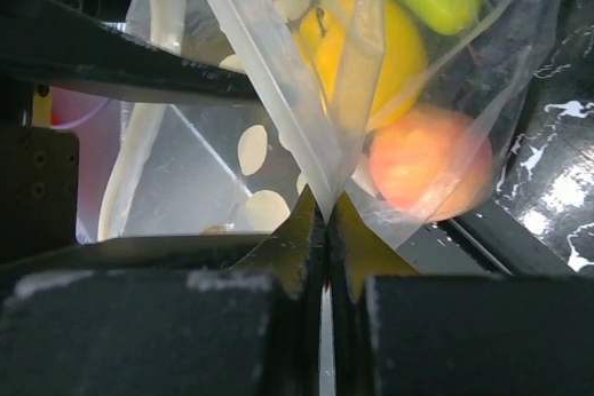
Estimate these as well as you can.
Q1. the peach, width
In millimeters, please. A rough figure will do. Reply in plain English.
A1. The peach measures 65 mm across.

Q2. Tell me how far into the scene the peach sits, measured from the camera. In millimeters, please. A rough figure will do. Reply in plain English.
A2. From the viewpoint of this photo, the peach is 255 mm away.

